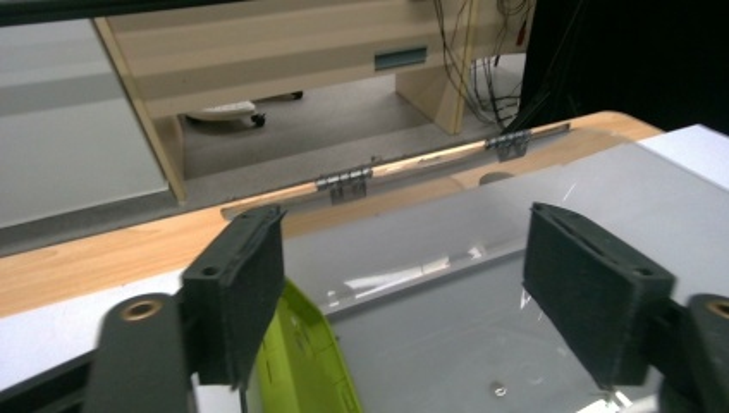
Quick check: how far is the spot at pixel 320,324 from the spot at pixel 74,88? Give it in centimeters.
About 120 centimeters.

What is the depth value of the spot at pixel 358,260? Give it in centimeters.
About 28 centimeters.

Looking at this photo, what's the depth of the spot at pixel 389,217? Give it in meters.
About 0.32 meters.

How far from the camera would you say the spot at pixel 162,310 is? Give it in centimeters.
About 6 centimeters.

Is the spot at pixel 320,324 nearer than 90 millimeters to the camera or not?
No.

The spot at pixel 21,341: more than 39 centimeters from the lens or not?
No.

